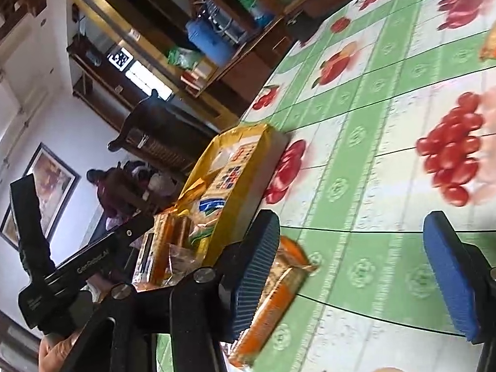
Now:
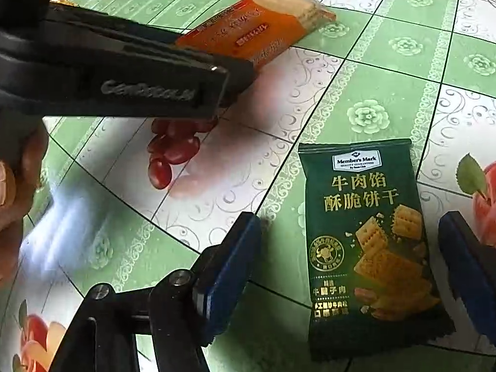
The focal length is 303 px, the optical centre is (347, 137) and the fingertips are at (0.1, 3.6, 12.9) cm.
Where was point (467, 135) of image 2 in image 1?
out of view
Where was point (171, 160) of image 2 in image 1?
[461, 182]
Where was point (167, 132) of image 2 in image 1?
[442, 166]
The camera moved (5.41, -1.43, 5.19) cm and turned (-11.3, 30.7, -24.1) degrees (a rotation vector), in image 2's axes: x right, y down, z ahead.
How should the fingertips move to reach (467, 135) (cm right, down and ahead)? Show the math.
Match in image 1: out of view, so can't triangulate
Estimated depth ≈ 14.8 cm
Right of the camera ≈ 6.2 cm
Down from the camera ≈ -0.1 cm
From the fingertips = (right, down, depth) - fingertips = (6.2, -0.1, 14.8) - (0.1, 3.6, 12.9) = (6.1, -3.7, 1.9) cm
Would closing now pinch that exact spot? no
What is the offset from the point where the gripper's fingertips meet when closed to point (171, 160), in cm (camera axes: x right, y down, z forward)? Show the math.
Match in image 1: (461, 182)
Lens distortion: too large to triangulate
Estimated depth ≈ 13.8 cm
Right of the camera ≈ -9.2 cm
Down from the camera ≈ 1.2 cm
From the fingertips = (right, down, depth) - fingertips = (-9.2, 1.2, 13.8) - (0.1, 3.6, 12.9) = (-9.3, -2.4, 0.9) cm
Would closing now pinch that exact spot? no
